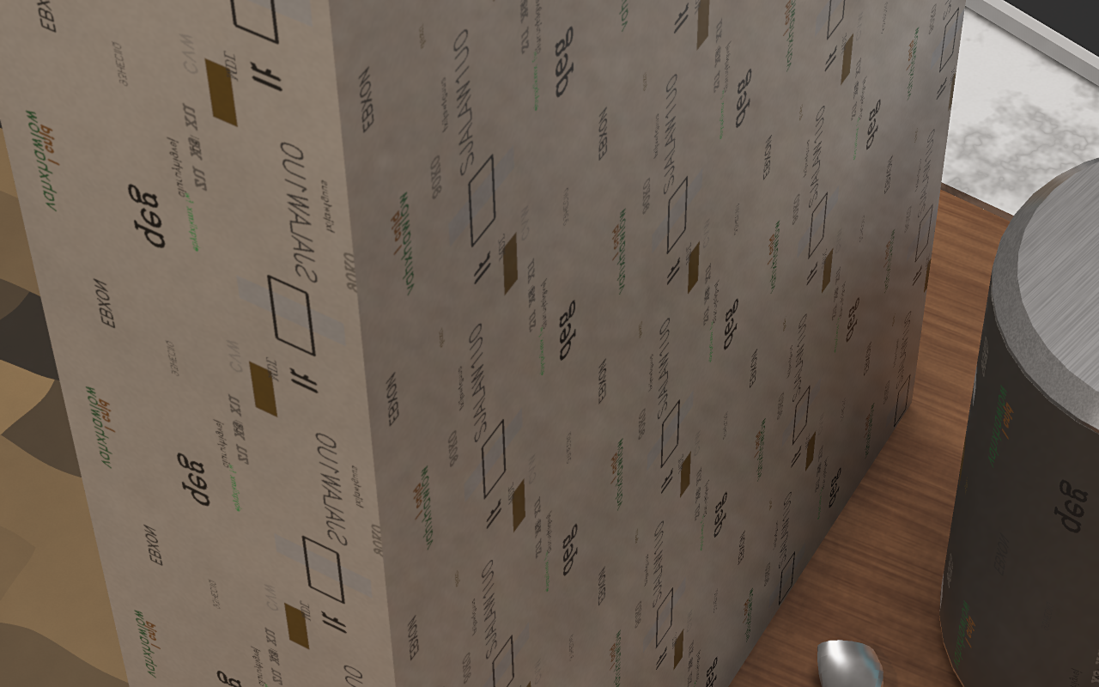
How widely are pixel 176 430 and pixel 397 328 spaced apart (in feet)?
0.15

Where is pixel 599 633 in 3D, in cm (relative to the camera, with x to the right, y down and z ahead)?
(0.9, 4.9, 48.6)

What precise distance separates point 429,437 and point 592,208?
43 mm

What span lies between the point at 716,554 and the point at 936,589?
0.08 metres

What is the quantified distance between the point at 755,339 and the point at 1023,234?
0.176 ft

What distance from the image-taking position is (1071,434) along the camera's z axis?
1.622 feet

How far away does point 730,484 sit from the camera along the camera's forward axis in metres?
0.52

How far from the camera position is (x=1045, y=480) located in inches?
20.03

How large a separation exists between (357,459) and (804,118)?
13.5cm

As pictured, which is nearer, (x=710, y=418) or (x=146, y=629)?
(x=146, y=629)

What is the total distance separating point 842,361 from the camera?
56.0 cm

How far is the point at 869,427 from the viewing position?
60.1cm

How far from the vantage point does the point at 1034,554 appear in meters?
0.53

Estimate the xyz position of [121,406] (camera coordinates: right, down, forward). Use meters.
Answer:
(-0.058, 0.009, 0.392)

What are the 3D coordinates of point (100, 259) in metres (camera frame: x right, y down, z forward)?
(-0.057, -0.011, 0.368)

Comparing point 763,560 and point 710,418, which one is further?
point 763,560

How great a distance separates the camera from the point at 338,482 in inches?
14.78

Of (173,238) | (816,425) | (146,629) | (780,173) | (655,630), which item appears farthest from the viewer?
(816,425)

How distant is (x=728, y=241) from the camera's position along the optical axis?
1.522 ft

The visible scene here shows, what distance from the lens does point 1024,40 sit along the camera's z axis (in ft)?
2.28

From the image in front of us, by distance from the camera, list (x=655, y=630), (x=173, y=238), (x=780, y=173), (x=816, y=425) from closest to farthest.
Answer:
(x=173, y=238)
(x=780, y=173)
(x=655, y=630)
(x=816, y=425)

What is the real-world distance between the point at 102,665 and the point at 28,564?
75mm
